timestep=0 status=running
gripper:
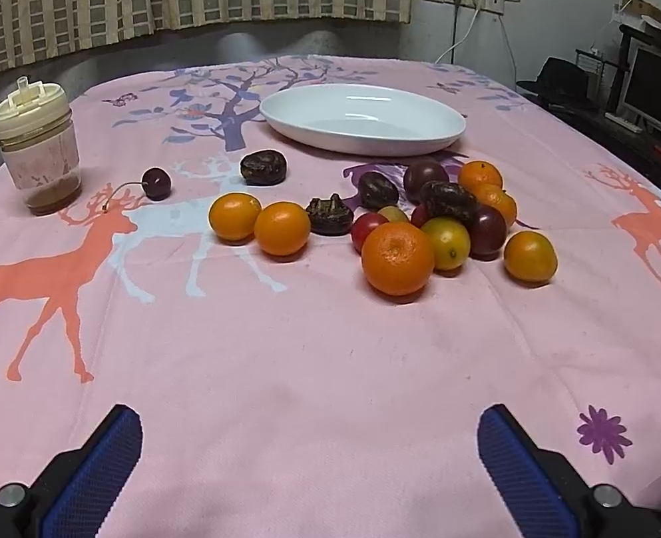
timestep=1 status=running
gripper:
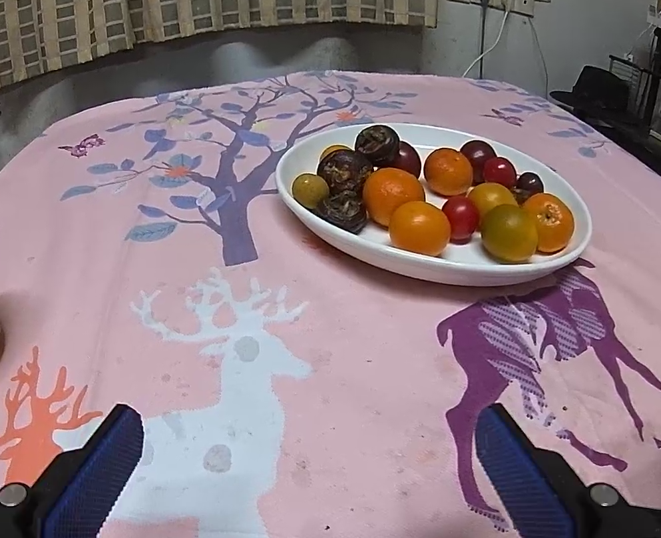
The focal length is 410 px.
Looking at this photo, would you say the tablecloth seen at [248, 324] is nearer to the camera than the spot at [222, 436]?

No.

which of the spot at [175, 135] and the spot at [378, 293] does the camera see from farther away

The spot at [175, 135].

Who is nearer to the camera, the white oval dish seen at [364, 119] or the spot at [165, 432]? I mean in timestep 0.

The spot at [165, 432].

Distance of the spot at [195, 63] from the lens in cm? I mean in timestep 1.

97.7 cm.

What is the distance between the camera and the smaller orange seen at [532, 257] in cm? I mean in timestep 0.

26.2 cm.

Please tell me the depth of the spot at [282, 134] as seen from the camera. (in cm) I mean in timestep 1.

46.3 cm.

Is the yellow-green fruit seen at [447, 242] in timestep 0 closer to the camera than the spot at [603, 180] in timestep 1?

Yes.

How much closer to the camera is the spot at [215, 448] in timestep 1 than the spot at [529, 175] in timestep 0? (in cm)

26.4 cm.

